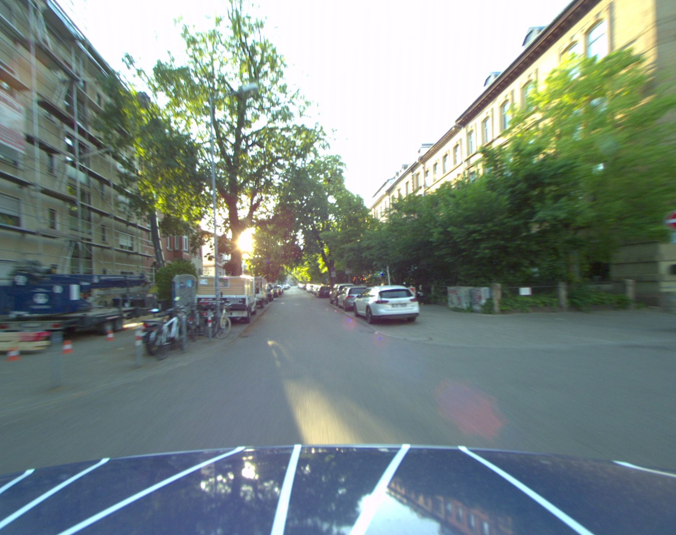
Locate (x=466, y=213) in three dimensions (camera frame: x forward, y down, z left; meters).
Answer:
(13.18, -2.02, -4.80)

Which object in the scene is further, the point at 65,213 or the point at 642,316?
the point at 65,213

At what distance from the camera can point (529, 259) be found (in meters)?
14.1

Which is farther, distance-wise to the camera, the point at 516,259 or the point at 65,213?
the point at 65,213

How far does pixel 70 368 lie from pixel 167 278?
41.4 ft

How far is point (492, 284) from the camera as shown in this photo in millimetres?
15046

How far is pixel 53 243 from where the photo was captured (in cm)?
1416

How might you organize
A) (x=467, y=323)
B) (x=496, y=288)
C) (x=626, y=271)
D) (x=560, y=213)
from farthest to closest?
(x=626, y=271), (x=496, y=288), (x=467, y=323), (x=560, y=213)

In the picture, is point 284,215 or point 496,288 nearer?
point 496,288

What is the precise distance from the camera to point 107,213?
18598 mm

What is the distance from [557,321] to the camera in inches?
499

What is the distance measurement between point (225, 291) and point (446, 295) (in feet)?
41.1

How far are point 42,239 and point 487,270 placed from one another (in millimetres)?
19914

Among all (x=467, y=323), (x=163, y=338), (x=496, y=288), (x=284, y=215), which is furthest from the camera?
(x=284, y=215)

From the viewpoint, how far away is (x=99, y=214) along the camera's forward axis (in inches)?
686

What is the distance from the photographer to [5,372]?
6.00m

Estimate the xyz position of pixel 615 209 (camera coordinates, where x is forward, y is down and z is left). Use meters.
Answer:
(12.47, -1.91, -9.35)

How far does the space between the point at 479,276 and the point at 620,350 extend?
706 centimetres

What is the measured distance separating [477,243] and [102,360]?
43.6ft

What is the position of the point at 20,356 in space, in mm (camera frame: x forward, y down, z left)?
(6847, 2194, 7857)

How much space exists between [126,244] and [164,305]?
7.39 metres

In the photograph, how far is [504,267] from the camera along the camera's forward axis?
14367 mm

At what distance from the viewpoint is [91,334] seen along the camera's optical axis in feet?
36.0
